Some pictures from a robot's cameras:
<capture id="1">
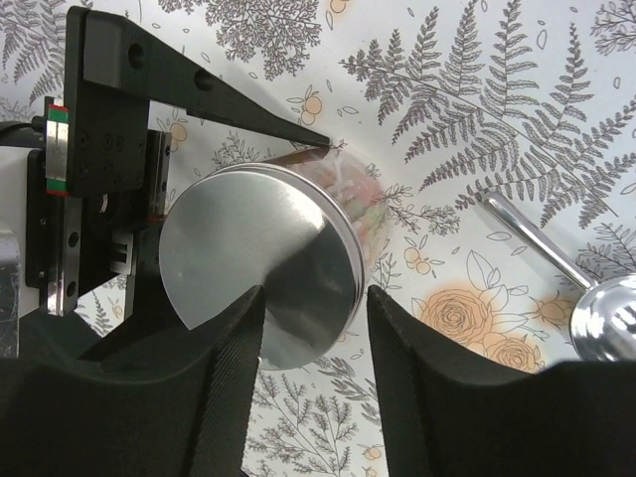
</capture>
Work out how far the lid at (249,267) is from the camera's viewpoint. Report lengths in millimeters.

152 millimetres

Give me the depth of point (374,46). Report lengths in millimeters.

206 millimetres

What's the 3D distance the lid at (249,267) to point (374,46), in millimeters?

138 millimetres

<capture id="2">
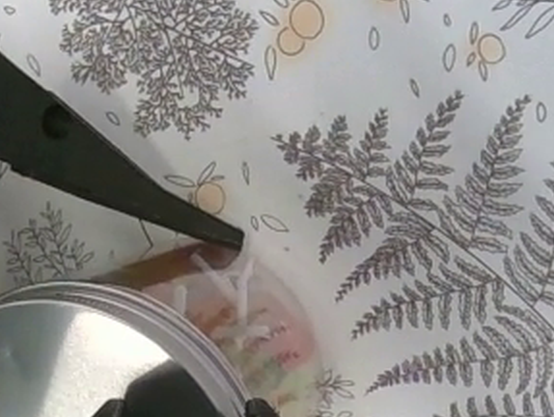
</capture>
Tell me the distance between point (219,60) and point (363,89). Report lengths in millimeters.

45 millimetres

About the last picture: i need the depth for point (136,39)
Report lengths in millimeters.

243 millimetres

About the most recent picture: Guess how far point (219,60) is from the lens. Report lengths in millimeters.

238 millimetres

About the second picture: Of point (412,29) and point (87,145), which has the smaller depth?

point (87,145)

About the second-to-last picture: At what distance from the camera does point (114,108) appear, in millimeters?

145 millimetres

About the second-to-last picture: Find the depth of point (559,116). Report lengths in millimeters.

191 millimetres

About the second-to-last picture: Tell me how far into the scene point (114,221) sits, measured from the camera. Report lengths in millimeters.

184 millimetres

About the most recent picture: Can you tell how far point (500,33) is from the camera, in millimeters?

223 millimetres

